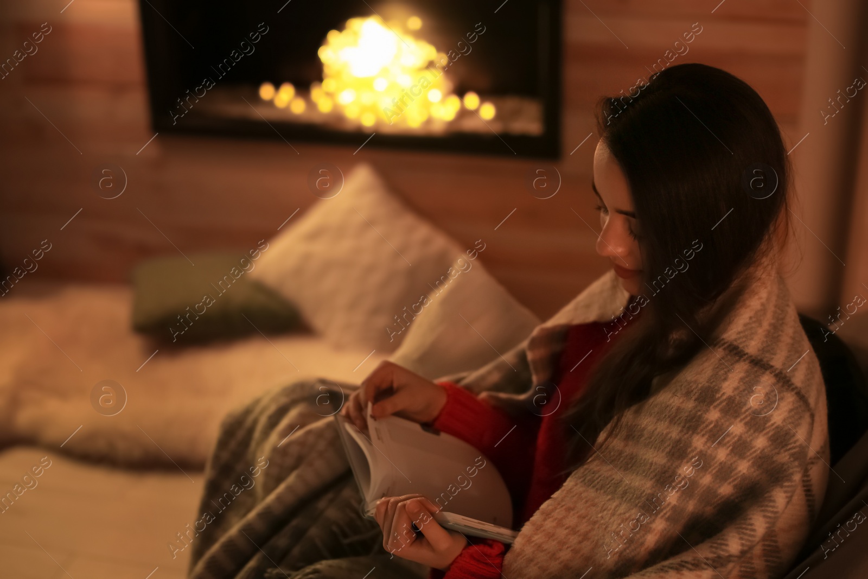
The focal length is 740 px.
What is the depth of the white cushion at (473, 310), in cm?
129.2
